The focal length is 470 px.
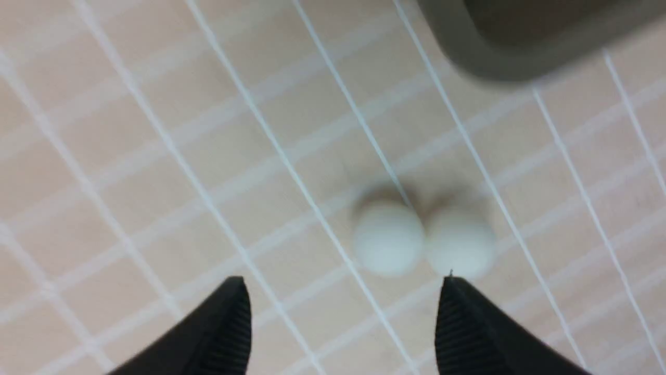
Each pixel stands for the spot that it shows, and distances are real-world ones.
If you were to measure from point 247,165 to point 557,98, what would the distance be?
183mm

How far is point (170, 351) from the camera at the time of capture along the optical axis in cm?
8.1

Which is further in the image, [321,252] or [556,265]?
[556,265]

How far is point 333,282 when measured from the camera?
0.893 ft

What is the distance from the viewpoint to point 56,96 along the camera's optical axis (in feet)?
0.797

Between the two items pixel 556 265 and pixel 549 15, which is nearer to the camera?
pixel 549 15

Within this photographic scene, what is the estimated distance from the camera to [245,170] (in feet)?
0.846

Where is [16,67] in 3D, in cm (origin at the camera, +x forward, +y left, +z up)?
(24.0, 16.2, 6.4)

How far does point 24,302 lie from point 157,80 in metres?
0.137

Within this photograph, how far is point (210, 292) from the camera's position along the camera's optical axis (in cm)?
26.4

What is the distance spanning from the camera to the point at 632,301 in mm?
301

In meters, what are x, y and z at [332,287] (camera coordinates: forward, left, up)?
(0.272, 0.001, -0.054)

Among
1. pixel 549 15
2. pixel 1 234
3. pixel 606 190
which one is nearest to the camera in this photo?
pixel 549 15

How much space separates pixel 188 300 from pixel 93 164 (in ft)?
0.289

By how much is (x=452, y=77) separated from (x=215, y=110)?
0.133 meters

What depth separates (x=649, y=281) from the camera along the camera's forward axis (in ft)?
0.985

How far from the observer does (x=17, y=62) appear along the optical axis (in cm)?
23.9

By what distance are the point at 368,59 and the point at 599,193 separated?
0.163 m

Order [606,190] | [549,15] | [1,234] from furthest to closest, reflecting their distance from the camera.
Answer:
[606,190] → [1,234] → [549,15]

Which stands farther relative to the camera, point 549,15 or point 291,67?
point 291,67

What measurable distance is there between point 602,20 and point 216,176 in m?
0.193

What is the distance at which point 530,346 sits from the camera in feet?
0.271

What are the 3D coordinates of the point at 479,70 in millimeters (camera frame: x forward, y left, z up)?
(178, -54, 46)
